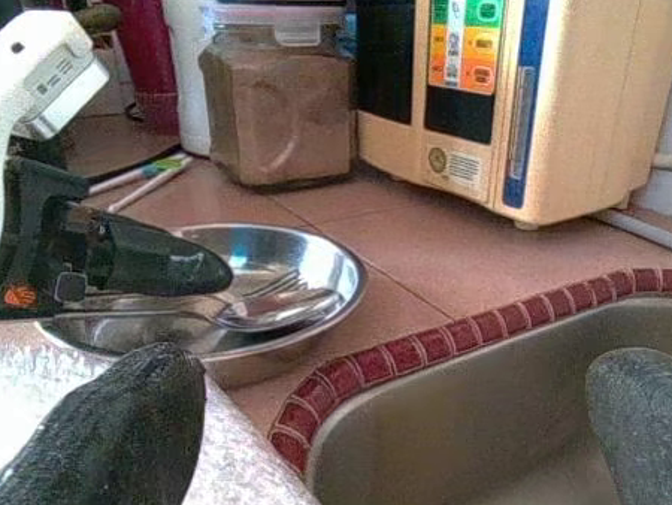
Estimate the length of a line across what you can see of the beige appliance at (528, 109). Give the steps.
Actual size ≈ 23.9 cm
Edge pixels: (360, 109), (663, 109)
Size in pixels = 663 − 360 = 303 px
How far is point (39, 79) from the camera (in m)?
0.229
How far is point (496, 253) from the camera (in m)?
0.409
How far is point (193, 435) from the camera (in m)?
0.093
